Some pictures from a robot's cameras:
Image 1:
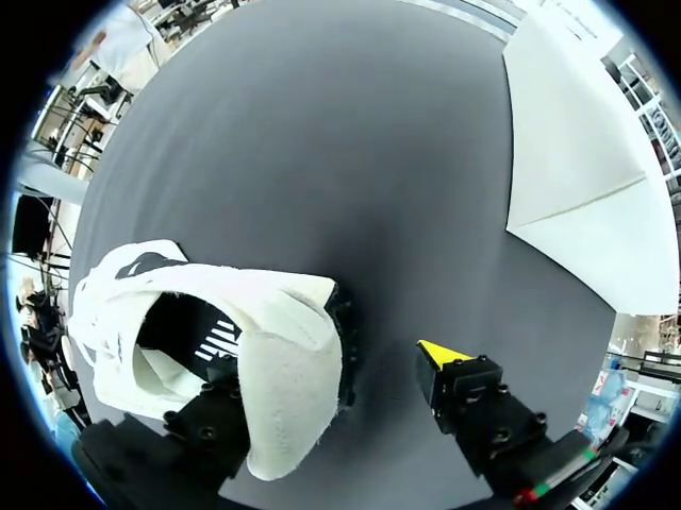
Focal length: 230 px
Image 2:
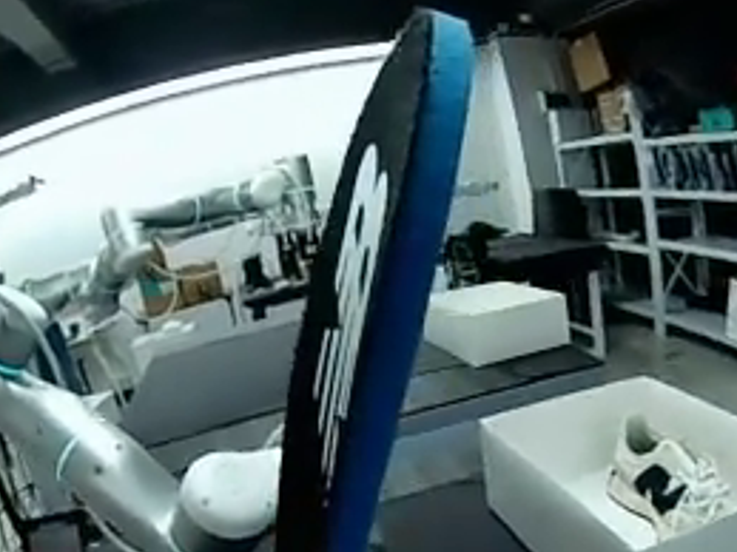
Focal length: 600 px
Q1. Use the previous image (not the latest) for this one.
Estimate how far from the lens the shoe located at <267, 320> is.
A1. Relative to the camera, the shoe located at <267, 320> sits at a depth of 7.0 centimeters.

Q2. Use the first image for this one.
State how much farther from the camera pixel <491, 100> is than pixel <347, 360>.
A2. The extra depth of pixel <491, 100> over pixel <347, 360> is 2.6 centimeters.

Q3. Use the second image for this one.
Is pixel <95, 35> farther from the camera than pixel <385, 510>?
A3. yes

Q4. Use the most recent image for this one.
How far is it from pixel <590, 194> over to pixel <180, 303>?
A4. Measured point to point, pixel <590, 194> and pixel <180, 303> are 329.8 centimeters apart.

